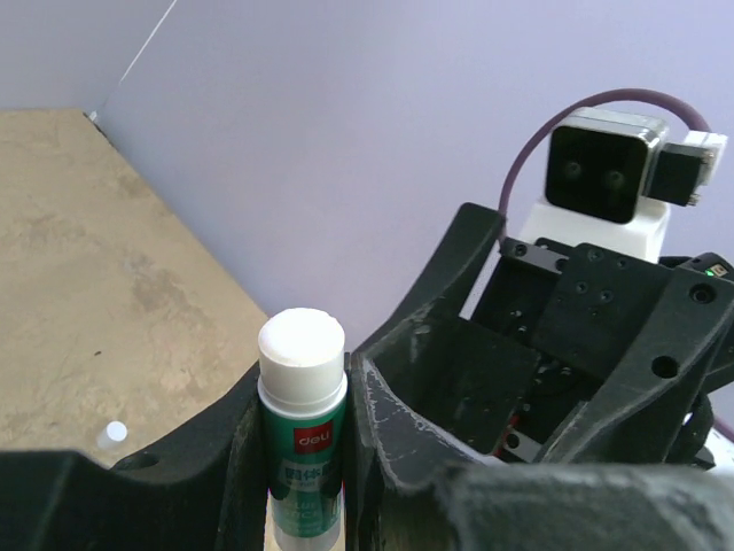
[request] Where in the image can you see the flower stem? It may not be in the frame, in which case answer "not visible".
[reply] not visible
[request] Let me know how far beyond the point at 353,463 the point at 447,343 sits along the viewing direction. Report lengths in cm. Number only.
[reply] 11.2
